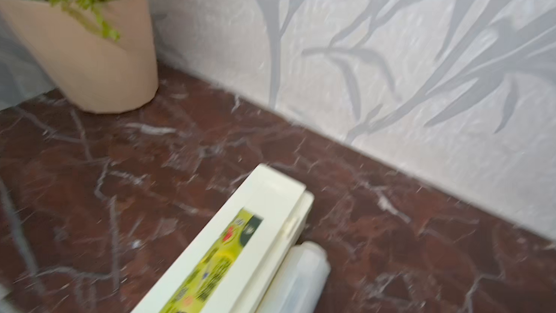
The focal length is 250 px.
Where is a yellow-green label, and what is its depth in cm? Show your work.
Position in the image: (200, 283)
Edges: (186, 278), (209, 297)
Size in pixels = sqrt((209 - 186)^2 + (297 - 278)^2) = 30 px
Physical size: about 2.9 cm
Depth = focal length * physical size / size in pixels = 250 * 2.9 / 30 = 24.2 cm
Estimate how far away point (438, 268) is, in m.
0.402
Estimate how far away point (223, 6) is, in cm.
51.7
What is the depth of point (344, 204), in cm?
44.4
